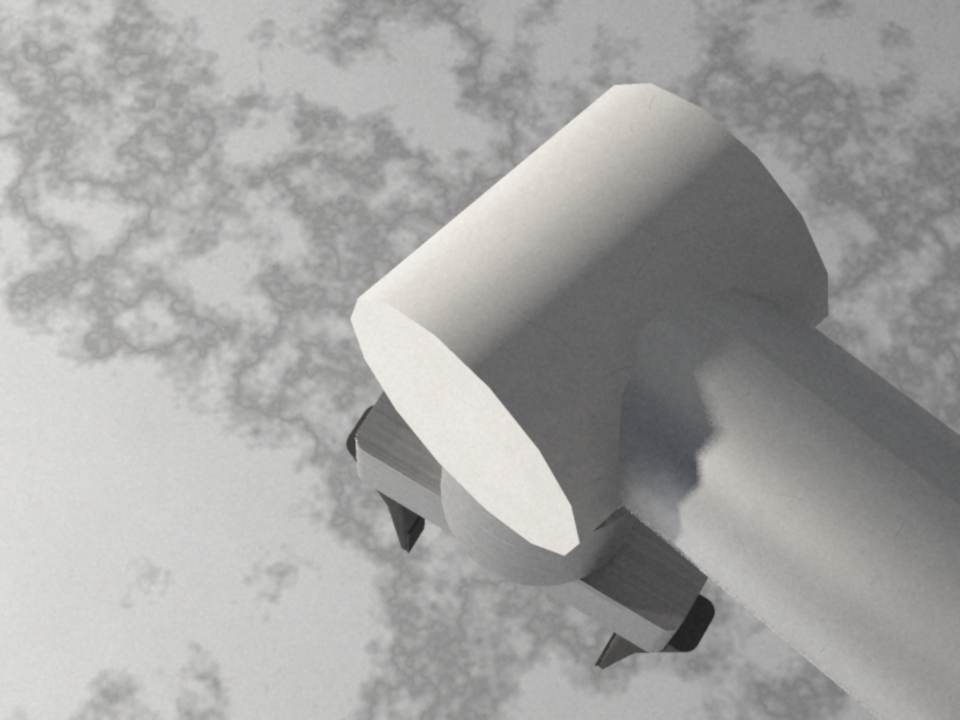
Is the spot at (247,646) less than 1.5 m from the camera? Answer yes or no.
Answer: Yes.
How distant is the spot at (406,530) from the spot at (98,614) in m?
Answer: 0.287
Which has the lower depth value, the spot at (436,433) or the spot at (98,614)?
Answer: spot at (436,433)
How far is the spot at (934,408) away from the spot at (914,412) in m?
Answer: 0.555
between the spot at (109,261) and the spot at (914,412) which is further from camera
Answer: spot at (109,261)
